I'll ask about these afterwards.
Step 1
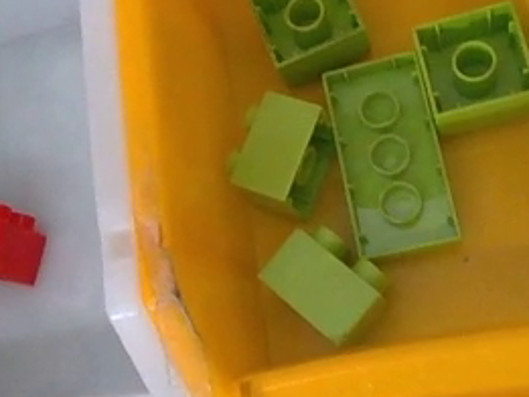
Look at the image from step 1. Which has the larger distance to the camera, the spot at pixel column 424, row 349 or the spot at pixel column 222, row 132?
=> the spot at pixel column 222, row 132
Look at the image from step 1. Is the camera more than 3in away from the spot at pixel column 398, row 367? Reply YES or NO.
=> YES
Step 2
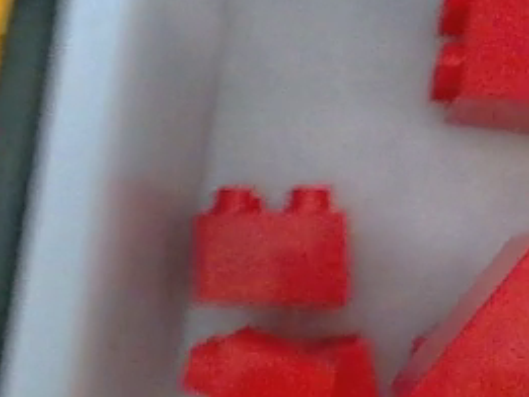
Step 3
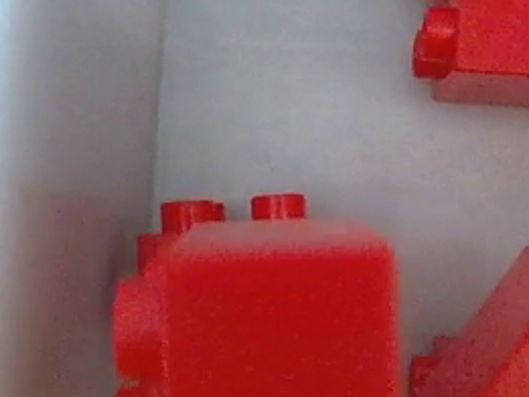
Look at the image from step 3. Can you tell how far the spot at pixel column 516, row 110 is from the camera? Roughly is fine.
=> about 6in
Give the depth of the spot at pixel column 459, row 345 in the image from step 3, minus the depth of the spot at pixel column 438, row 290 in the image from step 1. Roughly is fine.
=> -5in
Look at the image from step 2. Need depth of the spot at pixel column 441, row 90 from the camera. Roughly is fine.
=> about 7in
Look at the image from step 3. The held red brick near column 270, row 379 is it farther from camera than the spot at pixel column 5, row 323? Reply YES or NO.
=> NO
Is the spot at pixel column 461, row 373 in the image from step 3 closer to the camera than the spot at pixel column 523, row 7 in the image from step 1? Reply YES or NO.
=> YES
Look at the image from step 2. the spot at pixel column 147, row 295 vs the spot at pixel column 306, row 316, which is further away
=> the spot at pixel column 306, row 316
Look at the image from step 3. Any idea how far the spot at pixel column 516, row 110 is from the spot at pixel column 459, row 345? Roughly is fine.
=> about 2in
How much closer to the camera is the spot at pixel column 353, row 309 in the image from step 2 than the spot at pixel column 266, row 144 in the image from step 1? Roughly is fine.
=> 2in
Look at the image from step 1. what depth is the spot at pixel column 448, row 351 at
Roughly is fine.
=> about 8in
